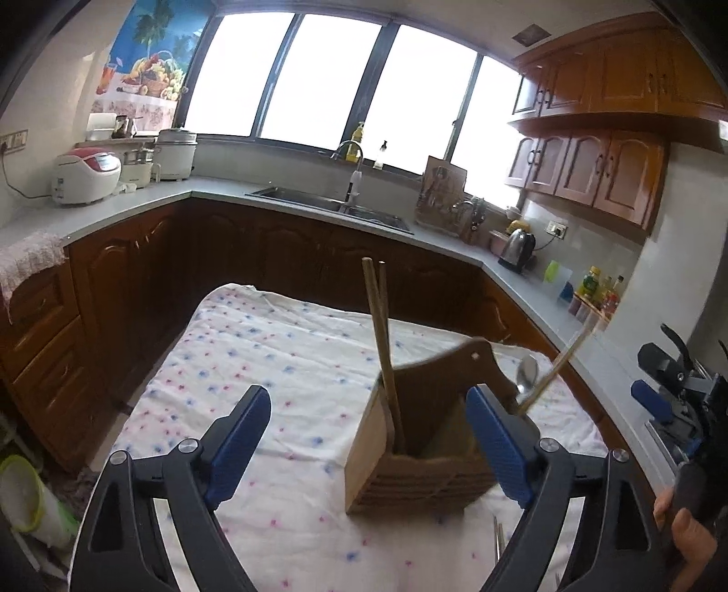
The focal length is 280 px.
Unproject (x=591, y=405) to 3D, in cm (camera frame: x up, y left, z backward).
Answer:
(-23.4, -55.4, -50.3)

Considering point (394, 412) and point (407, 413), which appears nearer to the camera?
point (394, 412)

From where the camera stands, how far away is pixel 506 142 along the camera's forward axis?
5.194 feet

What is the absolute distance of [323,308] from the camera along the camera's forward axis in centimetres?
52.7

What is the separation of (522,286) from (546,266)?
22.33 inches

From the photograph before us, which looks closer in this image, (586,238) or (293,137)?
(586,238)

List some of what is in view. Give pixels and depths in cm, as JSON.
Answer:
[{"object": "floral-print cloth", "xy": [273, 355], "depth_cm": 39.2}, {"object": "wooden slotted utensil holder", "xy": [410, 460], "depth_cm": 17.5}]

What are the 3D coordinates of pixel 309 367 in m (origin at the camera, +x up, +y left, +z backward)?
(-0.080, 0.086, -0.394)

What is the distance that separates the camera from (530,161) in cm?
129.6

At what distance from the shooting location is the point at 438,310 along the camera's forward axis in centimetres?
136.7

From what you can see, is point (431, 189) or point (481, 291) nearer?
point (481, 291)

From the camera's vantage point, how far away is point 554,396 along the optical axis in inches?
19.32

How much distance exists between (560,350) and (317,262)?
102.5 cm

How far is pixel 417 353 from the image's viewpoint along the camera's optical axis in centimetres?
49.7

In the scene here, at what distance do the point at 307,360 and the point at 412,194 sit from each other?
152.9 centimetres

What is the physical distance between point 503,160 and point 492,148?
0.12 m

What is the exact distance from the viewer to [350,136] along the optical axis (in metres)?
1.57

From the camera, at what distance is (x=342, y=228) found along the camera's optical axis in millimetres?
1163
